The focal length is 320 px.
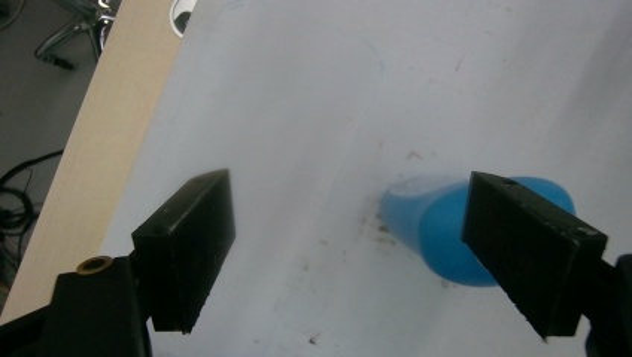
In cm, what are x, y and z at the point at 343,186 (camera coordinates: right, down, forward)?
(2.7, 0.8, 32.2)

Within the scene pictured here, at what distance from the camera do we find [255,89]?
0.328 m

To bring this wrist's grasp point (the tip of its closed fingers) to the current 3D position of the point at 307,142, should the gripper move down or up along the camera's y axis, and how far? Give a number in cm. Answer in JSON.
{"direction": "up", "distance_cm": 4.4}

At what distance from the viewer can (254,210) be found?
33.0 centimetres

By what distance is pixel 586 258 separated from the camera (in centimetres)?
6.4

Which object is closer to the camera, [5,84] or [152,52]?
[152,52]

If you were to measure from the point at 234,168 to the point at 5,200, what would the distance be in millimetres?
1229

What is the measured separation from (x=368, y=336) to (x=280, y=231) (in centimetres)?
13.7

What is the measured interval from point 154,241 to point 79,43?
130.0 centimetres

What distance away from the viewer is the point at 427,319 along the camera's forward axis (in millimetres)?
317

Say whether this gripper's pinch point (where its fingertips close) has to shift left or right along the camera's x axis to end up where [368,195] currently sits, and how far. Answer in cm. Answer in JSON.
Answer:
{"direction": "right", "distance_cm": 4.2}

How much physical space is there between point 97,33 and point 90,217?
0.825 m

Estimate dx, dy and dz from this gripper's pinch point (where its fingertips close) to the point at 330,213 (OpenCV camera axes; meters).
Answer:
(0.004, 0.027, 0.210)

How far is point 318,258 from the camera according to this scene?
1.067ft

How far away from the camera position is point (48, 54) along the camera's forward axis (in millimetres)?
1016

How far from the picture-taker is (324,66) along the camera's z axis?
0.321 m

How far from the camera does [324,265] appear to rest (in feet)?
1.066

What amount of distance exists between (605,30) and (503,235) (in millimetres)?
342

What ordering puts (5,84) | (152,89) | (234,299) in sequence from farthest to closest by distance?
(5,84), (152,89), (234,299)

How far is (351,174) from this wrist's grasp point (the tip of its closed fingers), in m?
0.209

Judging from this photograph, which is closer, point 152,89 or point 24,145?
point 152,89

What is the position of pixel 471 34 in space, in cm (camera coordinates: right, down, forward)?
(14.9, -13.9, 30.9)

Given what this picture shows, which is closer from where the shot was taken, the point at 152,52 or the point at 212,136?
the point at 212,136

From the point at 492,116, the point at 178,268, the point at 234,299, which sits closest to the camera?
the point at 178,268

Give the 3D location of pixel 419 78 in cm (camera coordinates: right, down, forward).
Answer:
(10.0, -9.8, 31.3)

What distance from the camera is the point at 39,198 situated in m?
1.074

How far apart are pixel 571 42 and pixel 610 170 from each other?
0.412 ft
